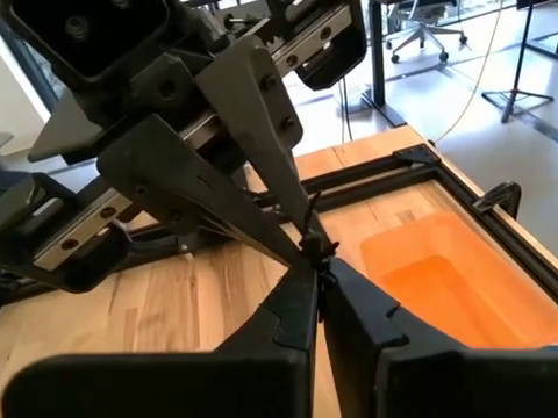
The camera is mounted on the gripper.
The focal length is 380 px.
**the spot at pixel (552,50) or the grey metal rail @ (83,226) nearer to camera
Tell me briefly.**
That would be the grey metal rail @ (83,226).

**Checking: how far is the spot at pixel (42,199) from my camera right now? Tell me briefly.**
The depth is 14.0 cm.

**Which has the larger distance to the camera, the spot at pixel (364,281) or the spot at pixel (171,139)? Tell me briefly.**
The spot at pixel (171,139) is further away.

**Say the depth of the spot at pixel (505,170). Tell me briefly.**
Roughly 187.7 cm from the viewpoint.

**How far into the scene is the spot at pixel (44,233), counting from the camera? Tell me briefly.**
It's 15.1 cm away.

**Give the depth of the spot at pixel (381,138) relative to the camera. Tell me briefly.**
Looks like 73.7 cm.

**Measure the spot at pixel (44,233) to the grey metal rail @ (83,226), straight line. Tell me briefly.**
roughly 1.5 cm

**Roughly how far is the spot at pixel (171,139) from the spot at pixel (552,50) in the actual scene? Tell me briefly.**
It's about 353.0 cm.

